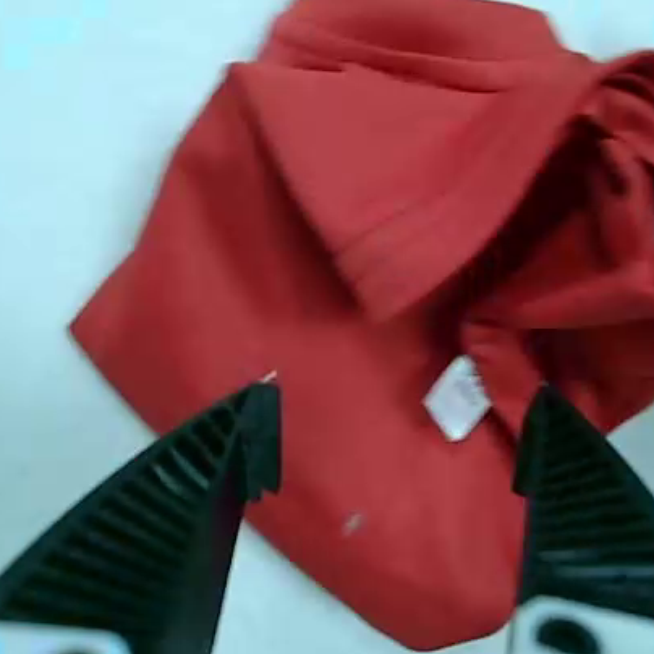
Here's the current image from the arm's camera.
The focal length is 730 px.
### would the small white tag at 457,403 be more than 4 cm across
Nope

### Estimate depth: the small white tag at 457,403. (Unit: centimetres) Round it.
Roughly 21 cm

